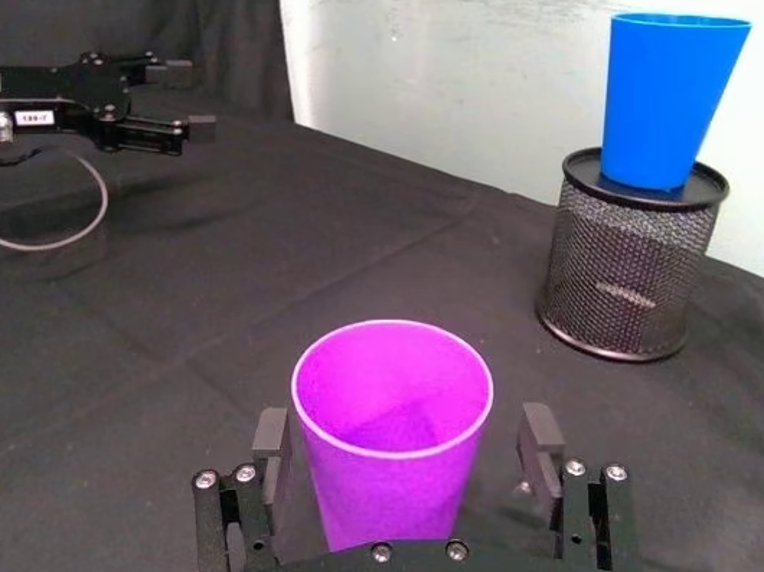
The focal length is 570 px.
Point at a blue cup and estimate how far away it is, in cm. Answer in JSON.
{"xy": [671, 62], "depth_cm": 26.0}
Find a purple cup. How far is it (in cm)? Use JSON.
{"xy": [391, 395], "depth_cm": 21.3}
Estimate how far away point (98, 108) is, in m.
0.362
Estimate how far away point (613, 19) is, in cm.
28.1
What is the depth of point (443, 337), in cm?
19.6
